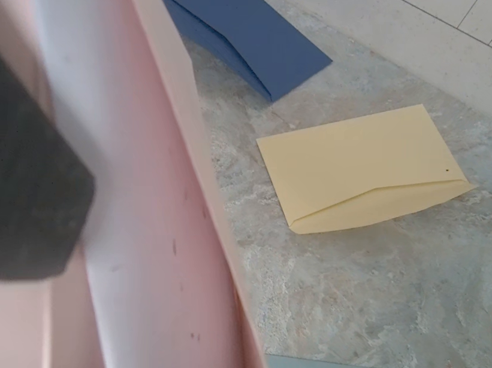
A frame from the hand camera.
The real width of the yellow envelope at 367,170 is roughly 13.0 centimetres.
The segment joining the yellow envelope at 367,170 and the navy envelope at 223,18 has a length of 27.8 centimetres.
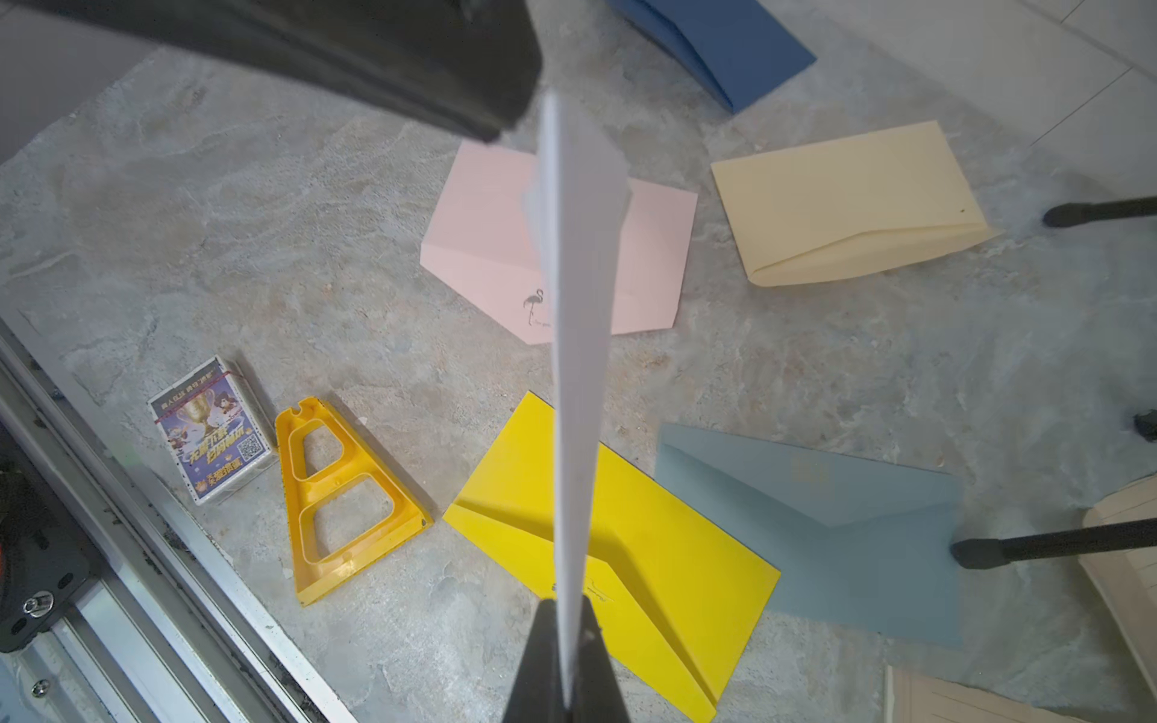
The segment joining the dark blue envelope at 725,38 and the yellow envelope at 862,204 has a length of 20.9 centimetres.
